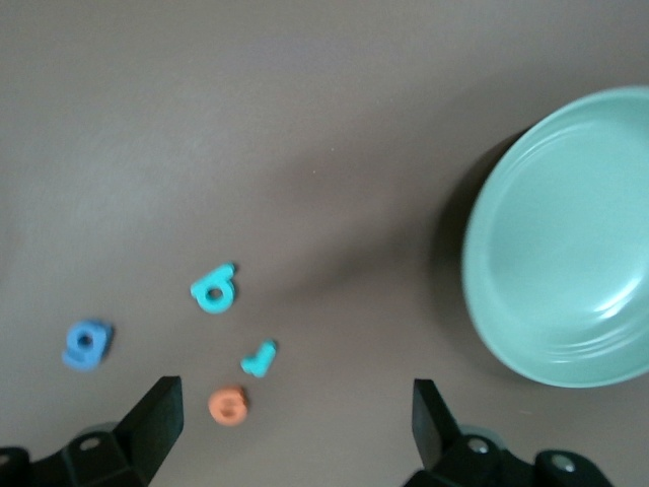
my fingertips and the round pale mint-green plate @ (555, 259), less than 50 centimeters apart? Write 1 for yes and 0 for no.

1

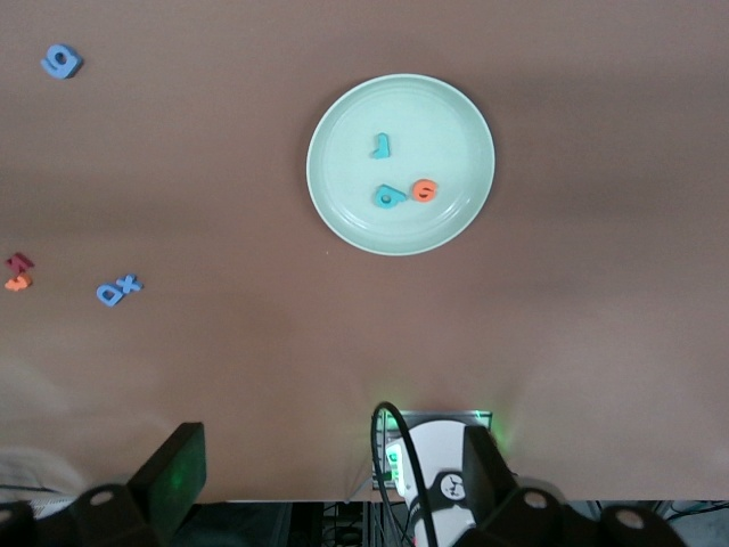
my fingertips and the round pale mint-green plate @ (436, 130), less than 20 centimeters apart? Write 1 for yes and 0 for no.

0

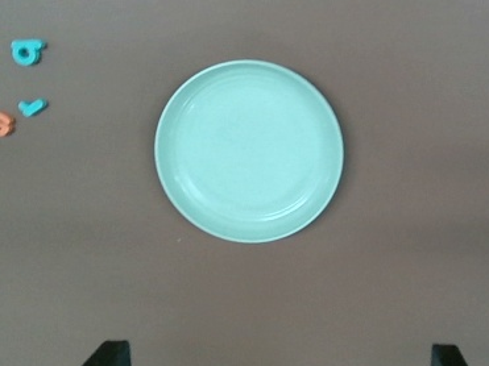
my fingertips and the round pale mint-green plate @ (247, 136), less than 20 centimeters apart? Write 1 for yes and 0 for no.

0

